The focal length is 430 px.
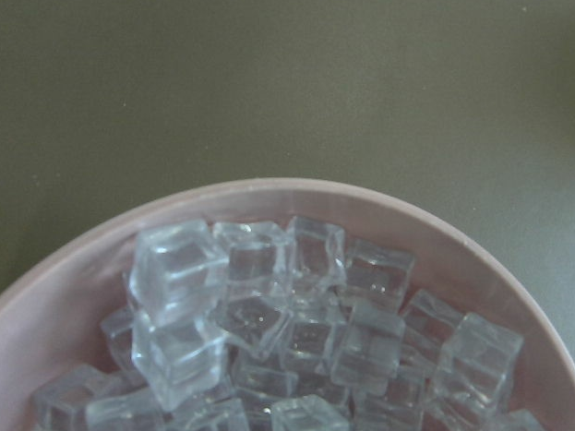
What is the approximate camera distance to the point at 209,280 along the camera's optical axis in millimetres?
143

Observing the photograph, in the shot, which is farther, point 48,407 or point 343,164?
point 343,164

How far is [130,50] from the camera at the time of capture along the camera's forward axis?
0.221 meters

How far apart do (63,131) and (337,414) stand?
0.583 feet

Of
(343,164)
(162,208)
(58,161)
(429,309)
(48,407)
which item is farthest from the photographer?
(343,164)

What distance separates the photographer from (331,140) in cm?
23.8

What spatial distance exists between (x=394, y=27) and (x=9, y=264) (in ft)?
0.799

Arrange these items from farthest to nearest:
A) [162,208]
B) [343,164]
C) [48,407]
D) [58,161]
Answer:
[343,164], [58,161], [48,407], [162,208]

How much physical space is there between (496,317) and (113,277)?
130 mm

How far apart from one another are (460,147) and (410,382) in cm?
15.3

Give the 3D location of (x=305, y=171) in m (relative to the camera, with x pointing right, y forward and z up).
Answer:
(0.010, 0.232, 0.024)

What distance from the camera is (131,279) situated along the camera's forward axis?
142mm

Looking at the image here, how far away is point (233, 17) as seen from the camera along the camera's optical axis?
0.237m

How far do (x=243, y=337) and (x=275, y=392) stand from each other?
0.025 metres

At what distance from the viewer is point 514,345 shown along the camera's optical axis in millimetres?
145

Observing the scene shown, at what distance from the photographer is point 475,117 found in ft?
0.860

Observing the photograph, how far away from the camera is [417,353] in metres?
0.161

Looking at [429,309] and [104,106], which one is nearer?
[429,309]

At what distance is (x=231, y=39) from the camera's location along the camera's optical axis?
9.22 inches

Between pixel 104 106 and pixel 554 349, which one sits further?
pixel 104 106

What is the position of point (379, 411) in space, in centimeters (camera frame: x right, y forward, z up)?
(3.5, 16.0, -7.4)

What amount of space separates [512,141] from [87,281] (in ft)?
0.826

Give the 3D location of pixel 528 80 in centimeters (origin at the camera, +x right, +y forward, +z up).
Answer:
(15.7, 27.6, 8.8)
